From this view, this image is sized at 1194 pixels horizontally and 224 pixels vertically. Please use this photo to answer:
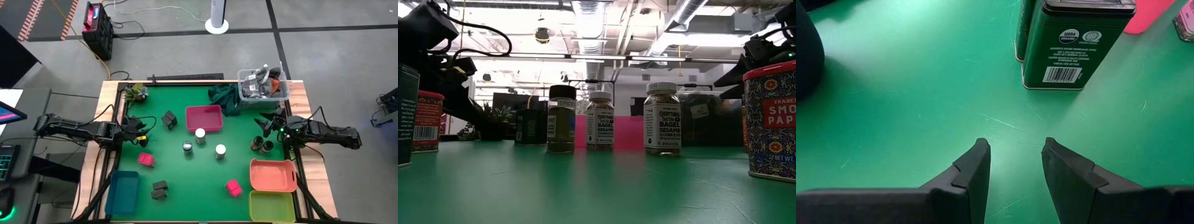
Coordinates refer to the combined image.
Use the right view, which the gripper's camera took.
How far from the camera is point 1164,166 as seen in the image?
158mm

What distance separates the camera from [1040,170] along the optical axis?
155 mm

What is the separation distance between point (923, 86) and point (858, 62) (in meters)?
0.077

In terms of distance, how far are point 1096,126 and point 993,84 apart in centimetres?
9.8

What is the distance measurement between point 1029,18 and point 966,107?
9.1 cm

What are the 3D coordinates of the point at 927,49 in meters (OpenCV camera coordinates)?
(-0.073, -0.067, 0.210)

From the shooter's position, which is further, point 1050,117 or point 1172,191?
point 1050,117

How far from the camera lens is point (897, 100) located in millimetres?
181

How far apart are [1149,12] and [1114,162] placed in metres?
0.159

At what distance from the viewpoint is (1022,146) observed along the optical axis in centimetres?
16.4

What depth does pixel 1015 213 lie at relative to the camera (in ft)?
0.462

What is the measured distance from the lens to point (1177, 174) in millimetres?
155

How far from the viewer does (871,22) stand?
0.228 metres

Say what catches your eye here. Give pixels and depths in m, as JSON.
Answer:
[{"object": "dark green box", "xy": [1076, 44], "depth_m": 0.142}]

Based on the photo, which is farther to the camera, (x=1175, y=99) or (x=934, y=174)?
(x=1175, y=99)

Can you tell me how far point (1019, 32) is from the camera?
181 mm

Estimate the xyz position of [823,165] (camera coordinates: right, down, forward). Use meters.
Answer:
(-0.134, 0.039, 0.153)

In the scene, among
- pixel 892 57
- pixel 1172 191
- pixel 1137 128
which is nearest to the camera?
pixel 1172 191
